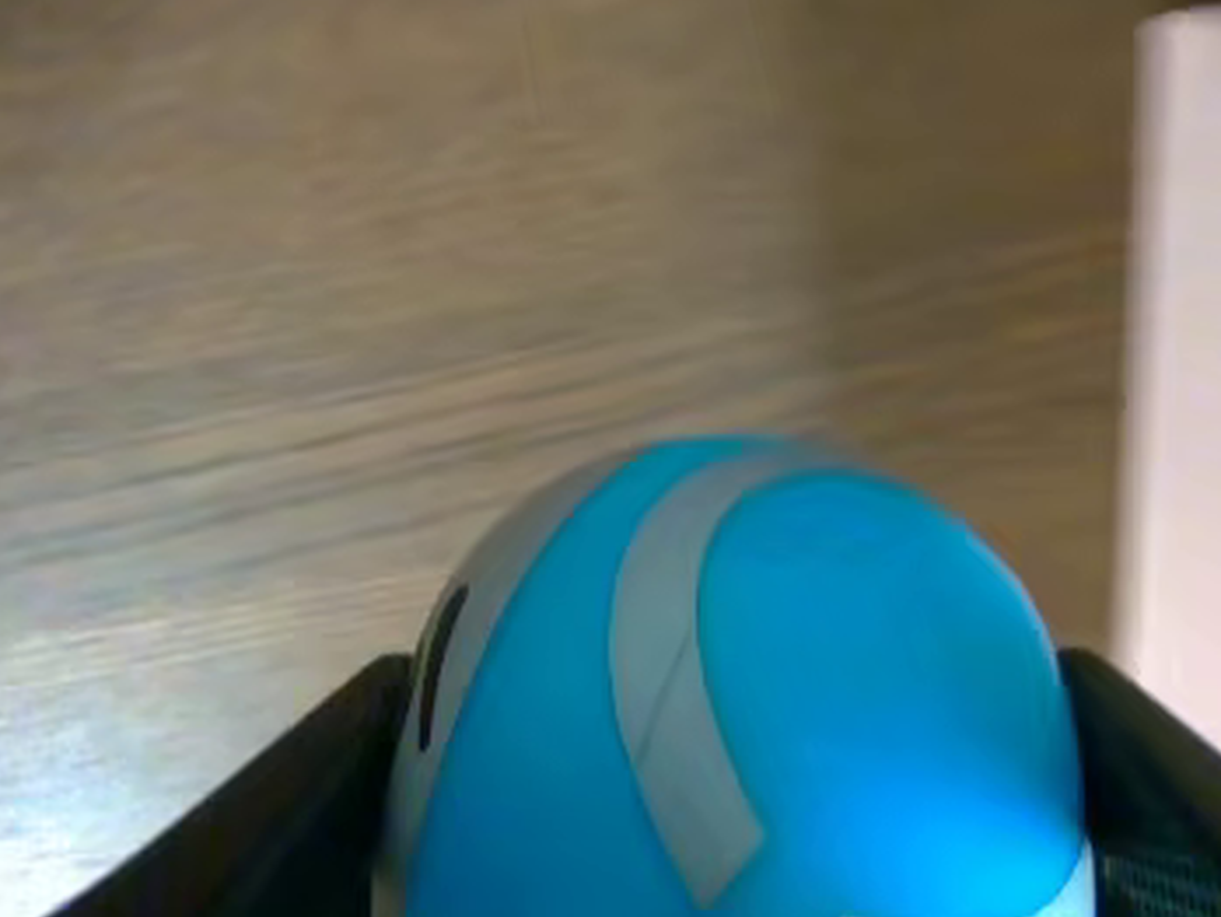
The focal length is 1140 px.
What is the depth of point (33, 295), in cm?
20.2
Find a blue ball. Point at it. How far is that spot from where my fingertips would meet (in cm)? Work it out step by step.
Where the fingertips would meet: pixel (734, 712), depth ~ 9.5 cm
Blue ball: pixel (736, 747), depth ~ 7.3 cm
Ahead = object depth - fingertip depth = 7.3 - 9.5 = -2.2 cm
Right of the fingertips ~ 0.0 cm
Down from the fingertips ~ -0.6 cm
Distance = sqrt(ahead**2 + right**2 + down**2) = sqrt((-2.2)**2 + 0.0**2 + (-0.6)**2) = 2.3 cm
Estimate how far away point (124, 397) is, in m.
0.208
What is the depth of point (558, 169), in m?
0.209
